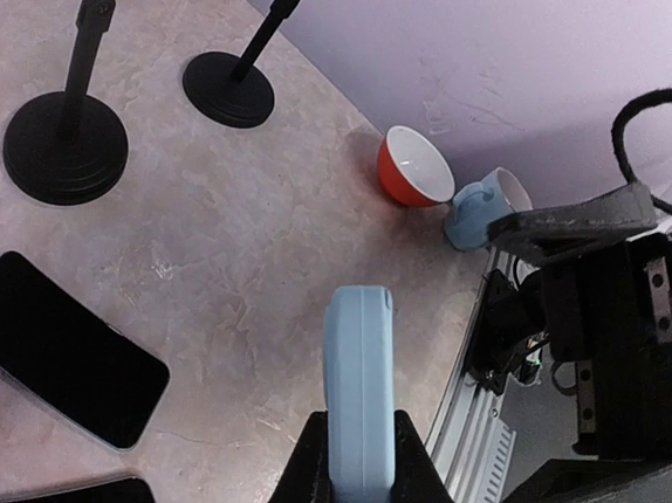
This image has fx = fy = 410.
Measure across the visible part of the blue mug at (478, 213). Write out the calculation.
Physical span ≈ 12.7 cm
Edges: (448, 238), (518, 181)
Span in the image = √((518 - 448)² + (238 - 181)²) = 90 px
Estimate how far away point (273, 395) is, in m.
0.298
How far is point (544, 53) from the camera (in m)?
0.519
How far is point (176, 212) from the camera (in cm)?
32.9
